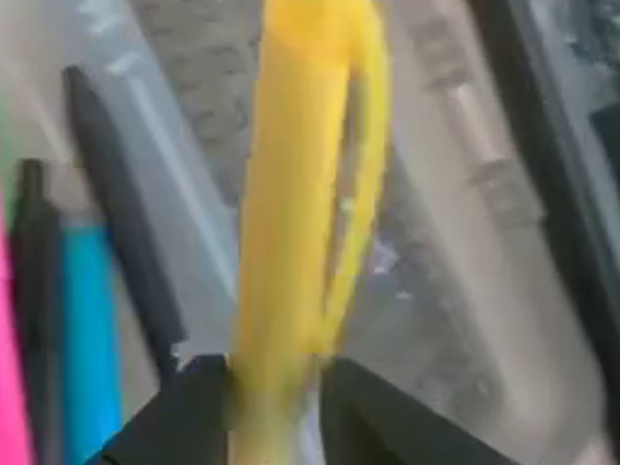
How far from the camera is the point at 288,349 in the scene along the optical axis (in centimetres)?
10.0

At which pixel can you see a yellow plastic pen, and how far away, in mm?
(302, 174), 93 mm

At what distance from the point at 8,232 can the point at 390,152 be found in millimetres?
153

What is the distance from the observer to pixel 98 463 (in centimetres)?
7.1

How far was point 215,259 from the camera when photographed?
167 mm

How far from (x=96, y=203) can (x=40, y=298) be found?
0.026m

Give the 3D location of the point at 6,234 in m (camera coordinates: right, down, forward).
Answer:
(-0.063, 0.000, 0.157)

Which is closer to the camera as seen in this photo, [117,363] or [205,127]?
[117,363]

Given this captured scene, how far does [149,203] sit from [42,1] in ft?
0.164

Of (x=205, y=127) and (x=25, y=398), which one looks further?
(x=205, y=127)

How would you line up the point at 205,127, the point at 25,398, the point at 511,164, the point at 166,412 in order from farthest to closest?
the point at 511,164 → the point at 205,127 → the point at 25,398 → the point at 166,412

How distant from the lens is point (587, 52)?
2897 mm

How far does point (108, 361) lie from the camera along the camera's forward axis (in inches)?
6.33

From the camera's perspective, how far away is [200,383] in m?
0.094

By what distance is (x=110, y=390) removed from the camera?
0.159 metres

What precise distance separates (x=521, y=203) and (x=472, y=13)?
0.383 feet

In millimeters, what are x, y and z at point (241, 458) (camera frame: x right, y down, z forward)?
(-9, 30, 104)

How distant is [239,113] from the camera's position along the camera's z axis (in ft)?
0.759
